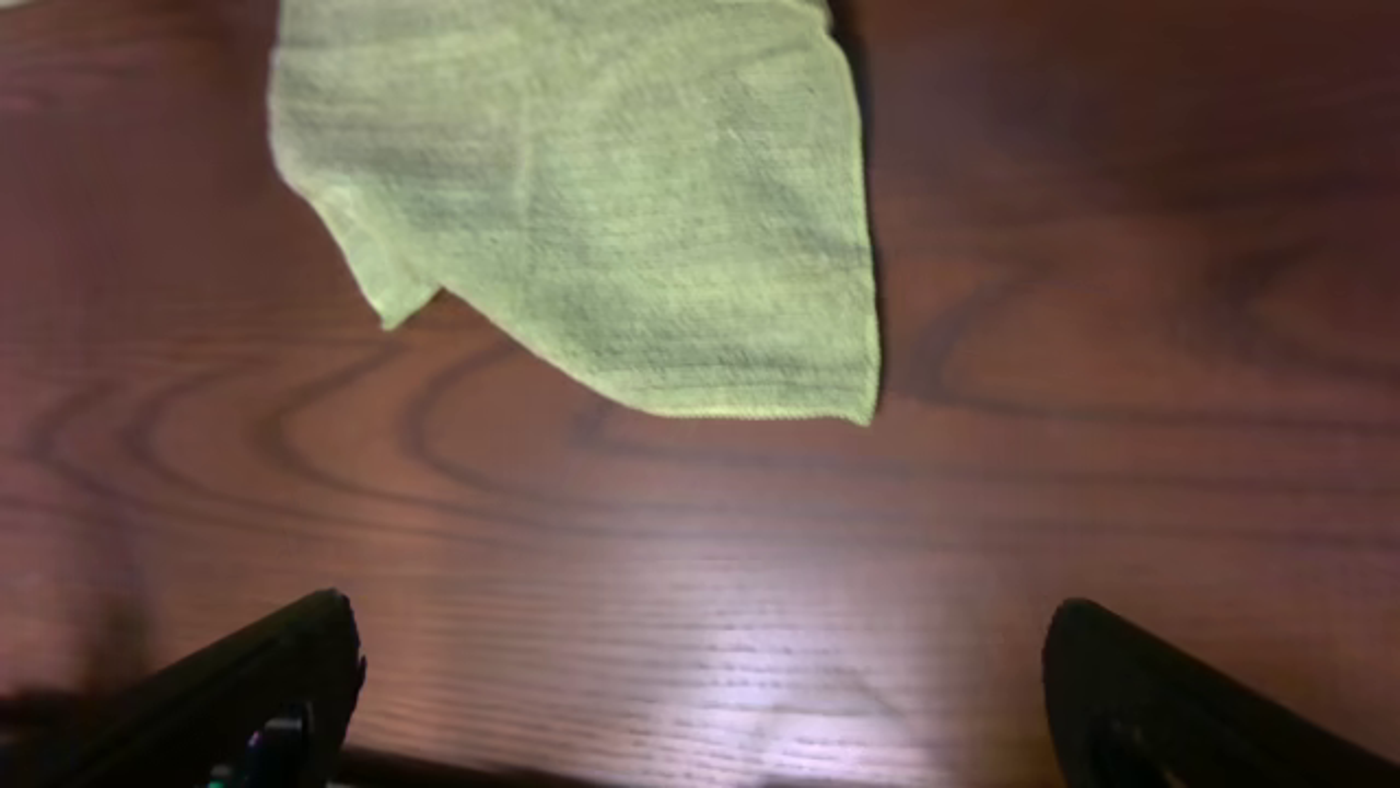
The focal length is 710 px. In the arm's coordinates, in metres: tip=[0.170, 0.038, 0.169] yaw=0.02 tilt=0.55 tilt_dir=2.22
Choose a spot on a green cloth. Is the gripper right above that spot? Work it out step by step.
Green cloth: pixel (576, 160)
Where the gripper would land: (863, 487)
Error right in the picture ≈ -0.123 m
Error up in the picture ≈ 0.138 m
Picture right, in the arm's axes = (cos(yaw), sin(yaw)) = (cos(0.02), sin(0.02)) = (1.000, 0.020)
Picture up, in the arm's axes = (-sin(yaw), cos(yaw)) = (-0.020, 1.000)
Move = error right × picture right + error up × picture up = -0.123 × (1.000, 0.020) + 0.138 × (-0.020, 1.000) = (-0.126, 0.136) m
Target = tip + move = (0.170, 0.038) + (-0.126, 0.136) = (0.044, 0.174) m
Distance to move = √((-0.126)² + 0.136²) = 0.185 m
Lined up (within 0.02 m)? 0.185 ≥ 0.02, so no
